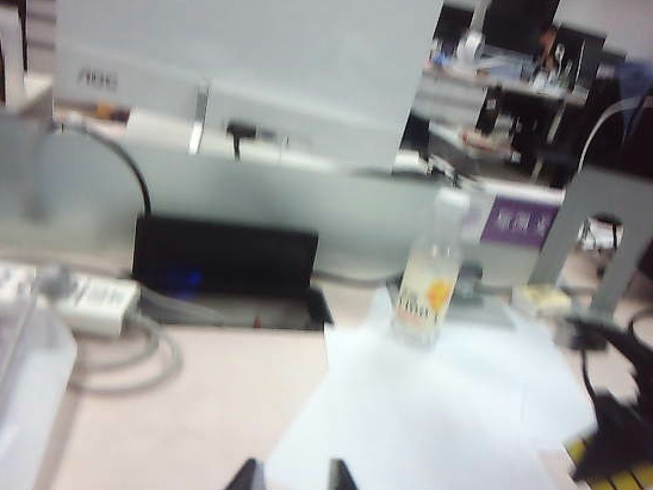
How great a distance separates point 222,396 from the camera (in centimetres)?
53.9

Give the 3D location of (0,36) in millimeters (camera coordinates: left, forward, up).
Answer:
(489, 838, 313)

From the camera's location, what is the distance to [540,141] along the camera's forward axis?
14.552ft

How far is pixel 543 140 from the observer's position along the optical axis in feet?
14.532

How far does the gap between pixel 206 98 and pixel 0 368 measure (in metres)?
0.505

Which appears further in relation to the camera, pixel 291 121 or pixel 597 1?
pixel 597 1

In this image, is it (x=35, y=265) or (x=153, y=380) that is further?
(x=35, y=265)

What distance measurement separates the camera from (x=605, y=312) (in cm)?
88.0

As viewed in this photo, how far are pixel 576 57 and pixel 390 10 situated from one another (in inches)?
206.70

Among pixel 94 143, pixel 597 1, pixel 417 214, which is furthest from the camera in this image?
pixel 597 1

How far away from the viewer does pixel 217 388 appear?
0.548 m

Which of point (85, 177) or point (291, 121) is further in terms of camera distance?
point (291, 121)

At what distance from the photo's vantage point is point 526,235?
0.835 meters

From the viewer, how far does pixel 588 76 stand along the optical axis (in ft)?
16.583

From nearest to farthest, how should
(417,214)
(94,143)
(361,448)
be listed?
(361,448)
(94,143)
(417,214)

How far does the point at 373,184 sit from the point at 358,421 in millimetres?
338

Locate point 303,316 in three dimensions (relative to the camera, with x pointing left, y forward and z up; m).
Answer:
(0.030, 0.699, -0.093)

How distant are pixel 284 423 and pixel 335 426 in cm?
5.1

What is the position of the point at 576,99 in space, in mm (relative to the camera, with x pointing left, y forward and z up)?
(-1990, 4268, 1159)

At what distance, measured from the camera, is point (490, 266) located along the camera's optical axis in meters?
0.851

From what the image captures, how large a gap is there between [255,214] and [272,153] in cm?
16.1

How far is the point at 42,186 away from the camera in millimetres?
674

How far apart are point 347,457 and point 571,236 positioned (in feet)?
1.766
